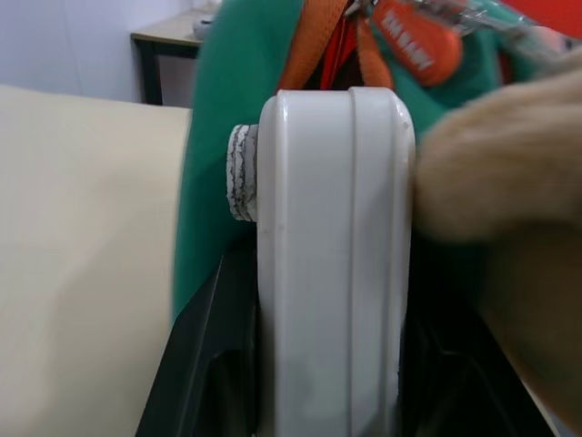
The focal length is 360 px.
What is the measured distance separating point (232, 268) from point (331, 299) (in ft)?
0.07

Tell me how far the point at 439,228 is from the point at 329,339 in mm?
27

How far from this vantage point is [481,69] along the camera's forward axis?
0.08m

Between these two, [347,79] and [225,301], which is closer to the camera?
[225,301]

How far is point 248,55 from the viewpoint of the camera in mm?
90

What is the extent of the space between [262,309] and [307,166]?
2.7cm

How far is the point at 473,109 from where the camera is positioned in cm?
6.4

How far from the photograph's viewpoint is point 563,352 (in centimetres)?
6.6

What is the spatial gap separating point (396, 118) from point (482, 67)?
38mm

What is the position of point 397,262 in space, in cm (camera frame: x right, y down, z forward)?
(1.9, 0.8, 6.2)

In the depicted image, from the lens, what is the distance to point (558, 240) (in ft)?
0.20

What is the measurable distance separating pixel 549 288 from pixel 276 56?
3.11 inches

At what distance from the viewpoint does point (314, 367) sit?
0.06 meters

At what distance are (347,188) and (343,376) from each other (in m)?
0.03

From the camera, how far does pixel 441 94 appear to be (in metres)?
0.09

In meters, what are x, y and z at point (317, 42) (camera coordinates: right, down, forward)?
(0.007, -0.046, 0.092)

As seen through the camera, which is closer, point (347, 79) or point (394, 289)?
point (394, 289)

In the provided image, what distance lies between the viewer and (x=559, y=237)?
61mm

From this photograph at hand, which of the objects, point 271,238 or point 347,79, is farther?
point 347,79

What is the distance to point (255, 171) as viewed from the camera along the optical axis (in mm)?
73

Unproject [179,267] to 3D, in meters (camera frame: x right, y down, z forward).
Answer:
(-0.027, 0.012, 0.088)
